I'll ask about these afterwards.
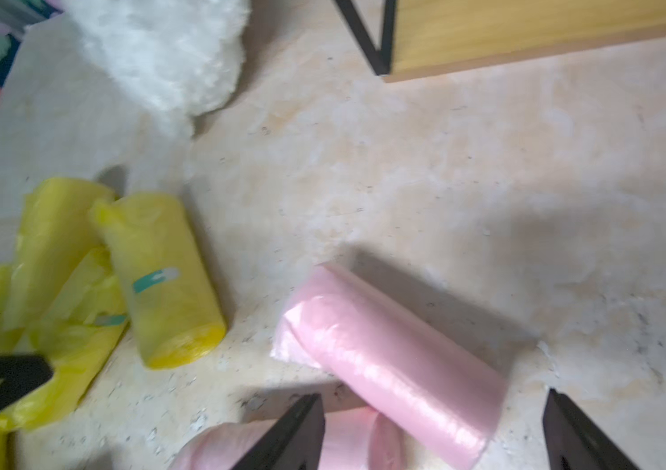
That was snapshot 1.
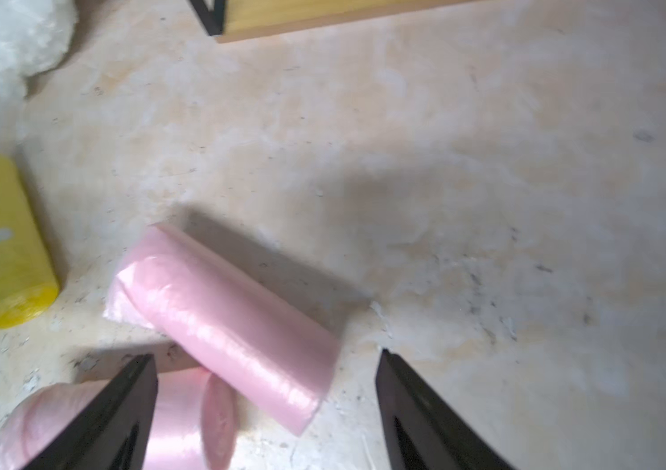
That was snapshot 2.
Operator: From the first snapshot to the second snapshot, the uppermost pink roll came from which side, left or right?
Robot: right
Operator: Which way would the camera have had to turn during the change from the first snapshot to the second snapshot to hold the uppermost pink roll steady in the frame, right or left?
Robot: left
